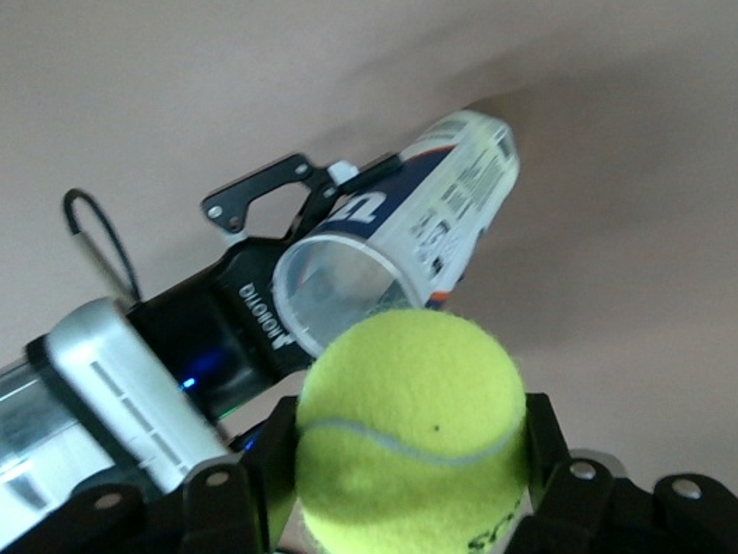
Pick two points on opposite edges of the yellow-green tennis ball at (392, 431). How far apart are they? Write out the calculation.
Physical span ≈ 5.4 cm
Endpoints: (298, 431), (523, 431)
Span in the image = 523 - 298 = 225 px
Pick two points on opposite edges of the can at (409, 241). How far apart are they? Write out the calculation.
Physical span ≈ 6.4 cm
Endpoints: (365, 190), (451, 290)
Span in the image = sqrt((451 - 365)^2 + (290 - 190)^2) = 132 px
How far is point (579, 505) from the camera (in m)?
0.101
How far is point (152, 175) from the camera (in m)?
0.512
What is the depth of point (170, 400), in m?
0.217
